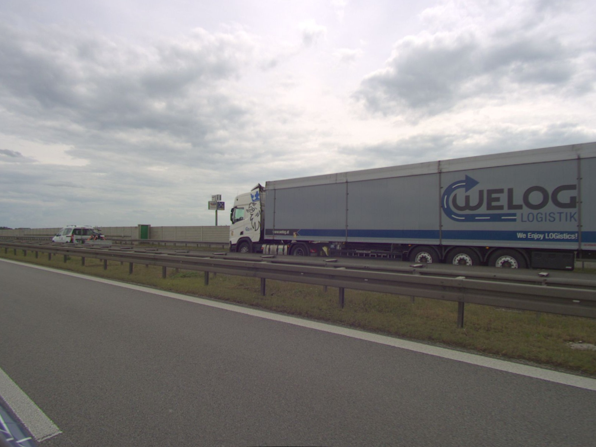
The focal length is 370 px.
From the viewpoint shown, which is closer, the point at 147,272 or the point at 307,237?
the point at 147,272

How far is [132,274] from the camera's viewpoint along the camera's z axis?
11.6 meters

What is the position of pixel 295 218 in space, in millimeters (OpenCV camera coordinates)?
(-137, -237, 18381)

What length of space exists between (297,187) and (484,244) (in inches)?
326

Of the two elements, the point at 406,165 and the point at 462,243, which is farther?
the point at 406,165

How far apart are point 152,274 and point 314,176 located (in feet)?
26.8

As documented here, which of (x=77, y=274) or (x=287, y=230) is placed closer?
(x=77, y=274)

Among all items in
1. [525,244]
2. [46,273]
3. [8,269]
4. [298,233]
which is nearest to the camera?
[525,244]

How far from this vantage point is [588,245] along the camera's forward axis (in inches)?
410

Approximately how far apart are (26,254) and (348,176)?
63.4 ft

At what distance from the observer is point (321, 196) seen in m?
16.3

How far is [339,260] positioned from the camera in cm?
843

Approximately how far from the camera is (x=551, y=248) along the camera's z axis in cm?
1100

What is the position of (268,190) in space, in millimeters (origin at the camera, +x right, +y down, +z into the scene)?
(-1497, -1617, 18405)

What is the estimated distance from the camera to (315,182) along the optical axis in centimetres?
1652

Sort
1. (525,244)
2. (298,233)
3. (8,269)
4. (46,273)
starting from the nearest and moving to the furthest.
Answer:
(525,244), (46,273), (8,269), (298,233)

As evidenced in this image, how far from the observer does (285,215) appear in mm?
17542

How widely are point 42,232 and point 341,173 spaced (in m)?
71.8

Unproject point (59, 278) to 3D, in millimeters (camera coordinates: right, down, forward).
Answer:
(-7179, 1593, 10984)

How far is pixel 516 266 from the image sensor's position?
6.28 m

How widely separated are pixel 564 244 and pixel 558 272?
19.7 ft

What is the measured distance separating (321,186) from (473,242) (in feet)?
21.6

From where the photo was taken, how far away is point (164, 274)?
454 inches
